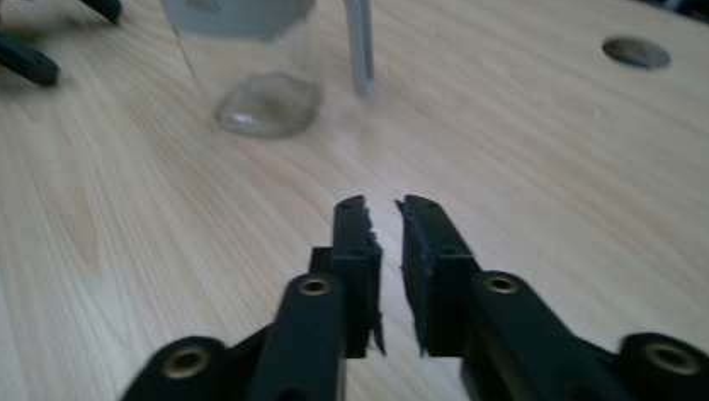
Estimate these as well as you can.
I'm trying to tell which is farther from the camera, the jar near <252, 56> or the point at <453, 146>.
The point at <453, 146>
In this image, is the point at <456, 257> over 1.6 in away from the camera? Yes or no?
Yes
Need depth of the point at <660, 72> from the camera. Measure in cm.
28.2 cm
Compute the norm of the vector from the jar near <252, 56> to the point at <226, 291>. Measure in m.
0.126 m
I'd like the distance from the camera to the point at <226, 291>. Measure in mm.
177 mm
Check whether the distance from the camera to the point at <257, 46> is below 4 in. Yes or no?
No
